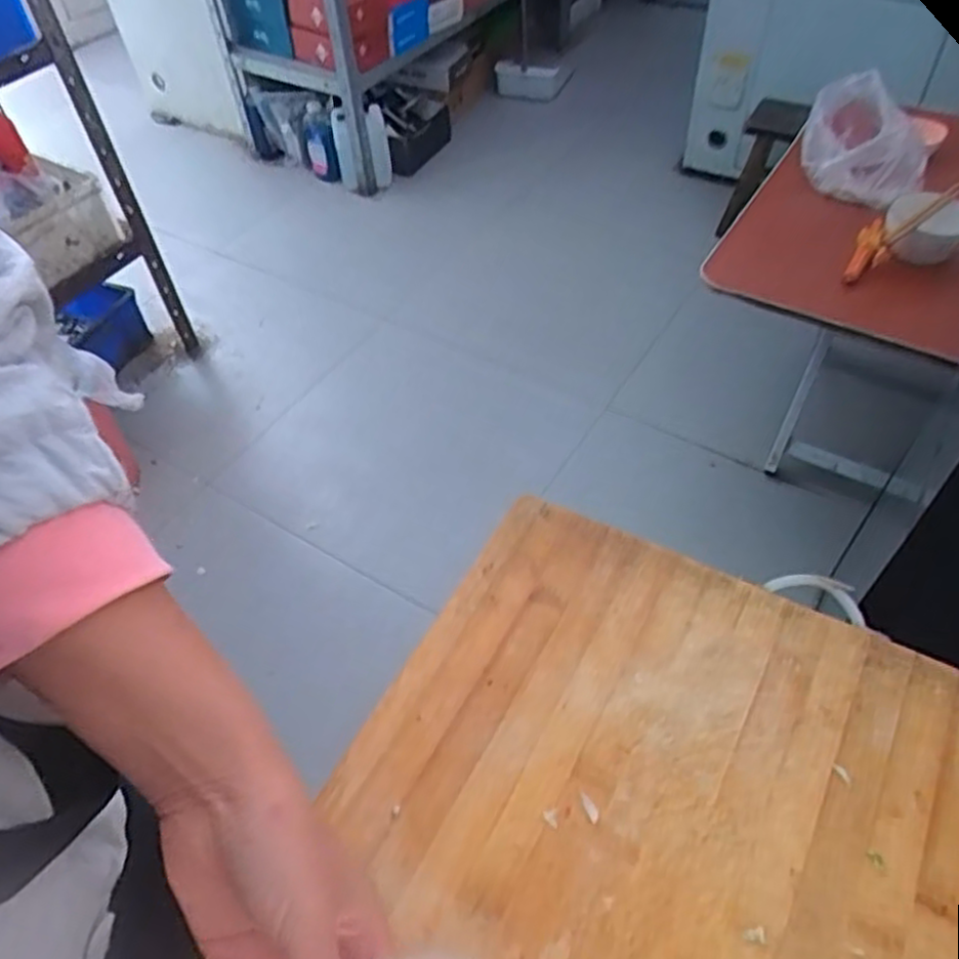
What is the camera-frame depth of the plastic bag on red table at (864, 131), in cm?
130.3
